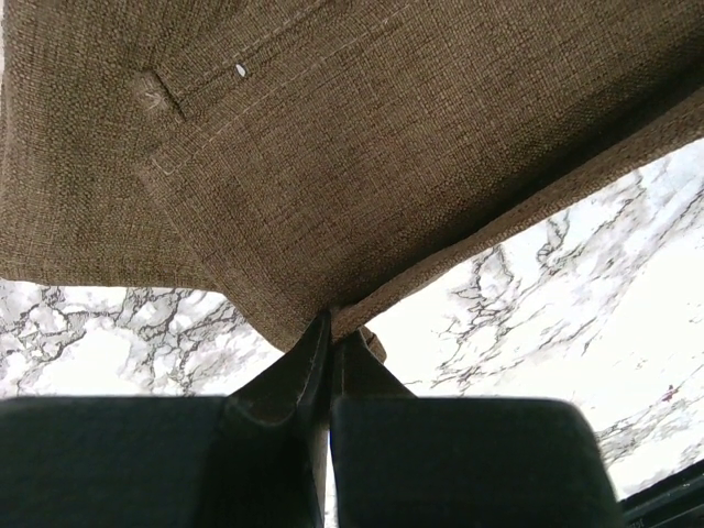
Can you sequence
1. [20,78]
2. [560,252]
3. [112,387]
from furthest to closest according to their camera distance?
[112,387]
[560,252]
[20,78]

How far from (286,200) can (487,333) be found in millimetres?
121

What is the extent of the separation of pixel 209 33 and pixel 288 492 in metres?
0.12

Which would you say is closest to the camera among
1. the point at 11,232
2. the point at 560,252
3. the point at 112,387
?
the point at 11,232

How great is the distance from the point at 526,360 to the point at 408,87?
153 mm

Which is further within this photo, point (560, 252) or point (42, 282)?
point (560, 252)

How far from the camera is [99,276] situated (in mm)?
152

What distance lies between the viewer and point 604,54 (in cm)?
11.5

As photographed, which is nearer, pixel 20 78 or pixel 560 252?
pixel 20 78

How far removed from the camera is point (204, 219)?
0.14 meters

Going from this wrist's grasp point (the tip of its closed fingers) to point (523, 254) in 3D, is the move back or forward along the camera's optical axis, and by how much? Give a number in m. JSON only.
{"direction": "forward", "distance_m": 0.028}

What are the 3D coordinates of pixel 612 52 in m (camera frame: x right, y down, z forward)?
(0.069, -0.058, 0.115)

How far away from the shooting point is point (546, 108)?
12.1 centimetres

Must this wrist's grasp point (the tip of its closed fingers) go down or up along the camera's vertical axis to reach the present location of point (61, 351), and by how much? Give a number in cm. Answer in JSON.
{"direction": "down", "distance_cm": 2.2}

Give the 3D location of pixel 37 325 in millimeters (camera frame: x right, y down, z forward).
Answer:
(-151, 27, 203)

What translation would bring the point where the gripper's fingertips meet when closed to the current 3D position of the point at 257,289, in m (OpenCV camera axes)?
(-0.027, -0.012, 0.002)

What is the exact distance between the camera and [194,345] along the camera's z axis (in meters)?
0.21

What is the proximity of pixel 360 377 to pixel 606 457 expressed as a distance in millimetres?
259

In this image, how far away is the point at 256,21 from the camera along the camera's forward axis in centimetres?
11.7

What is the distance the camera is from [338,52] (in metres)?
0.12

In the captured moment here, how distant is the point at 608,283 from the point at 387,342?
0.334ft

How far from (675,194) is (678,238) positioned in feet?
0.07

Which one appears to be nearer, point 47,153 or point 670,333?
point 47,153

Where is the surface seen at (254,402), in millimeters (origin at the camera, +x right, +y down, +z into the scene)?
(-18, 23, 75)

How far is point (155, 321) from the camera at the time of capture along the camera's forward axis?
0.20 m

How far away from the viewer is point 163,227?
145 millimetres

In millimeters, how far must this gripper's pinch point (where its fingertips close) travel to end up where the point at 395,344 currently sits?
68
